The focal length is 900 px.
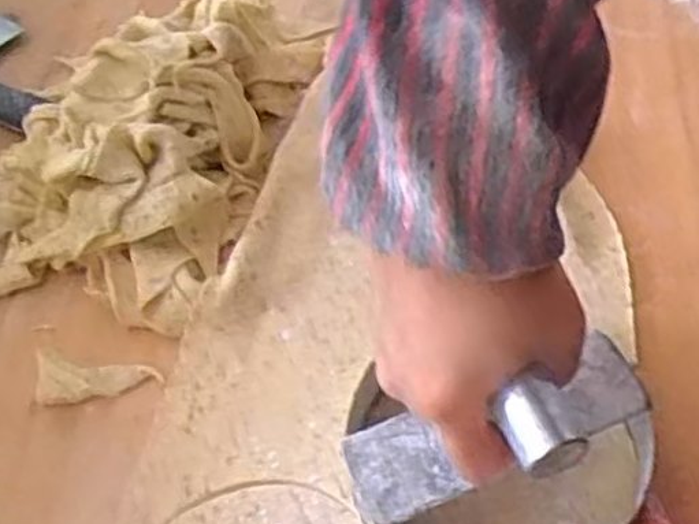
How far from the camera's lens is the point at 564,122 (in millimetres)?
328

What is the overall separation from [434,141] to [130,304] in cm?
26.6

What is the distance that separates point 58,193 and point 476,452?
1.059 feet

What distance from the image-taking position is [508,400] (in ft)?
1.139

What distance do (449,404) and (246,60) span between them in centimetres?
33.8

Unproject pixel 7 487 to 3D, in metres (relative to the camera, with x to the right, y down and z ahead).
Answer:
(-0.176, 0.116, 0.463)

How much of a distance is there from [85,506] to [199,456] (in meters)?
0.061

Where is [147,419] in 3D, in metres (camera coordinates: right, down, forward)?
(-0.108, 0.084, 0.481)

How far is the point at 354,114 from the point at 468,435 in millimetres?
132

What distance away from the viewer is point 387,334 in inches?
14.41

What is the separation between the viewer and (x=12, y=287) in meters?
0.539

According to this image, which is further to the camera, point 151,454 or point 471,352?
point 151,454

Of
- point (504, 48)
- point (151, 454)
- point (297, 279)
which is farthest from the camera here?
point (297, 279)

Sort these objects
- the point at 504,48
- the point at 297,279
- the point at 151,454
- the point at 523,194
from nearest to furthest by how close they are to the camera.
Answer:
1. the point at 504,48
2. the point at 523,194
3. the point at 151,454
4. the point at 297,279

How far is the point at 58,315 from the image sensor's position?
1.733 ft

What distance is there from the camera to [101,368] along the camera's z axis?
501mm

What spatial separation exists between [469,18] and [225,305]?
0.871 ft

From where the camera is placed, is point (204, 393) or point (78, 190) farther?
point (78, 190)

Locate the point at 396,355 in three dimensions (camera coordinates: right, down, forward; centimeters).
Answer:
(1.9, 3.7, 36.2)

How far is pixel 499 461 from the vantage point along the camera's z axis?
36.3cm

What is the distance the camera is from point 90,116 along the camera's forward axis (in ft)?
1.825

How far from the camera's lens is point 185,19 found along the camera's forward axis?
2.074 ft

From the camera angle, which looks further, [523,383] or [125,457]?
[125,457]
